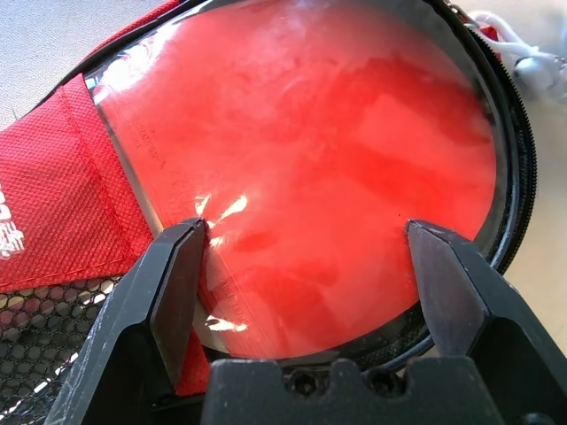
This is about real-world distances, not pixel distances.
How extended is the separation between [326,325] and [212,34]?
0.122m

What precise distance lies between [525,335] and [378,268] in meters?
0.049

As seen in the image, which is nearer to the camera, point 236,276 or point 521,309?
point 521,309

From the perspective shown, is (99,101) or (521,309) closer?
(521,309)

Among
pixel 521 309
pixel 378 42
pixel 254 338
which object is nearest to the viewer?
pixel 521 309

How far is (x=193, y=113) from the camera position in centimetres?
12.8

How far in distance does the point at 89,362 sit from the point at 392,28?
0.523 feet

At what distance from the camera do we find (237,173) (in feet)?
0.399

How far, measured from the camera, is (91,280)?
0.101 meters

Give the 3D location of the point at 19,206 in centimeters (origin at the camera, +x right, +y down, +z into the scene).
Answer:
(-7.9, -0.2, 10.5)

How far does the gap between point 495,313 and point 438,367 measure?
2.3 cm

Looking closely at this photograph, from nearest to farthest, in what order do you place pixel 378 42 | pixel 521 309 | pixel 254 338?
1. pixel 521 309
2. pixel 254 338
3. pixel 378 42

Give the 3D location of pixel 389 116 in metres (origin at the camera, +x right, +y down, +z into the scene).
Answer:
(0.042, -0.037, 0.133)

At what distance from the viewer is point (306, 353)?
0.104 m

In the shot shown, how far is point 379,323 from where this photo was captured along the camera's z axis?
0.108 meters

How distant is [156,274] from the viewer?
0.082 m

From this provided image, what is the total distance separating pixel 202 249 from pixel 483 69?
0.131 meters

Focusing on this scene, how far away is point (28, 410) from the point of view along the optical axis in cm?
9.1

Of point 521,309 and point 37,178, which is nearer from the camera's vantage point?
point 521,309

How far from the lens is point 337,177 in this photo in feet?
0.405

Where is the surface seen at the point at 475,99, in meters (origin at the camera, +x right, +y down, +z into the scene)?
(0.078, -0.045, 0.137)

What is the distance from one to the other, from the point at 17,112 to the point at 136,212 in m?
0.069

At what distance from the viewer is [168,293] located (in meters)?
0.080
